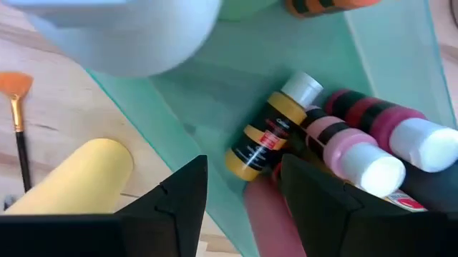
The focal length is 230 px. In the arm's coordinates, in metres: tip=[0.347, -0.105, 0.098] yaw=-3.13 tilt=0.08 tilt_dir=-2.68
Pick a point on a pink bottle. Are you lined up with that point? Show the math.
Pink bottle: pixel (351, 154)
Spot straight below the gripper: (231, 110)
Error right in the picture ≈ 0.064 m
Error up in the picture ≈ -0.006 m
Picture right, in the arm's axes = (cos(yaw), sin(yaw)) = (cos(-3.13), sin(-3.13)) = (-1.000, -0.012)
Picture up, in the arm's axes = (-sin(yaw), cos(yaw)) = (0.012, -1.000)
Move = error right × picture right + error up × picture up = 0.064 × (-1.000, -0.012) + (-0.006) × (0.012, -1.000) = (-0.064, 0.005) m
Target = tip + move = (0.347, -0.105) + (-0.064, 0.005) = (0.283, -0.100) m
Length of the move = √((-0.064)² + 0.005²) = 0.064 m
Lined up (within 0.02 m)? 0.064 ≥ 0.02, so no
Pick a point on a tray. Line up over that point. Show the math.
Tray: pixel (214, 93)
Spot straight below the gripper: (231, 110)
Error right in the picture ≈ -0.016 m
Error up in the picture ≈ 0.016 m
Picture right, in the arm's axes = (cos(yaw), sin(yaw)) = (cos(-3.13), sin(-3.13)) = (-1.000, -0.012)
Picture up, in the arm's axes = (-sin(yaw), cos(yaw)) = (0.012, -1.000)
Move = error right × picture right + error up × picture up = -0.016 × (-1.000, -0.012) + 0.016 × (0.012, -1.000) = (0.016, -0.016) m
Target = tip + move = (0.347, -0.105) + (0.016, -0.016) = (0.363, -0.121) m
Length of the move = √(0.016² + (-0.016)²) = 0.023 m
Lined up before moving (within 0.02 m)? 0.023 ≥ 0.02, so no
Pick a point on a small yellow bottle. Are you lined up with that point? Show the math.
Small yellow bottle: pixel (268, 135)
Spot straight below the gripper: (231, 110)
Error right in the picture ≈ 0.027 m
Error up in the picture ≈ -0.012 m
Picture right, in the arm's axes = (cos(yaw), sin(yaw)) = (cos(-3.13), sin(-3.13)) = (-1.000, -0.012)
Picture up, in the arm's axes = (-sin(yaw), cos(yaw)) = (0.012, -1.000)
Move = error right × picture right + error up × picture up = 0.027 × (-1.000, -0.012) + (-0.012) × (0.012, -1.000) = (-0.027, 0.012) m
Target = tip + move = (0.347, -0.105) + (-0.027, 0.012) = (0.320, -0.093) m
Length of the move = √((-0.027)² + 0.012²) = 0.030 m
Lined up (within 0.02 m)? 0.030 ≥ 0.02, so no
